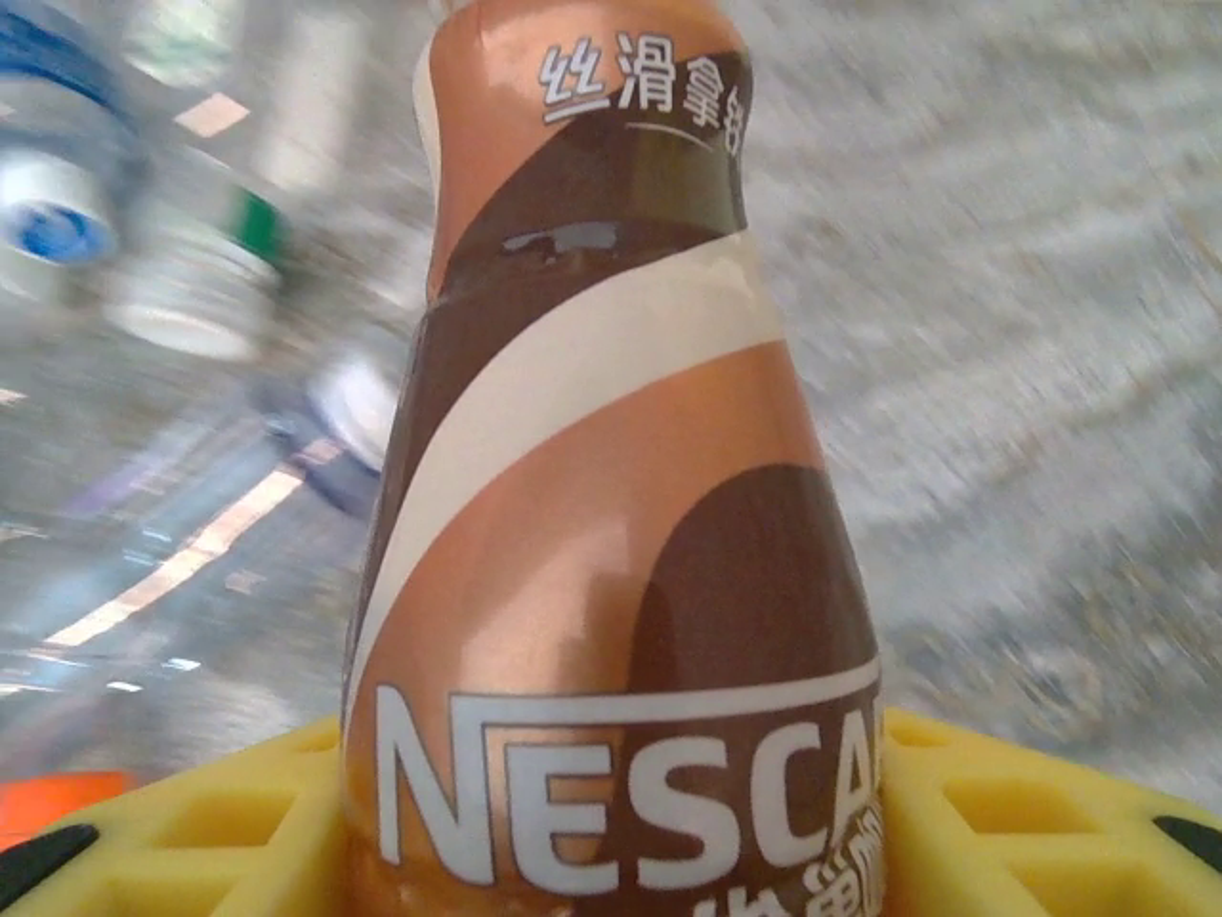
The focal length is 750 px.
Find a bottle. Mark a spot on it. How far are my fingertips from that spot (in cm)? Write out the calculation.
Where the fingertips would meet: at (621, 741), depth ≈ 9.3 cm
Bottle: at (613, 711), depth ≈ 5.5 cm
Ahead = object depth − fingertip depth = 5.5 − 9.3 = -3.8 cm
Right of the fingertips ≈ -0.1 cm
Down from the fingertips ≈ -1.7 cm
Straight-line distance = √(ahead² + right² + down²) = √((-3.8)² + (-0.1)² + (-1.7)²) = 4.2 cm
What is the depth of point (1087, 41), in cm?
22.1
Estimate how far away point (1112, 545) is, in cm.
18.1
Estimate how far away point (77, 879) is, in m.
0.058
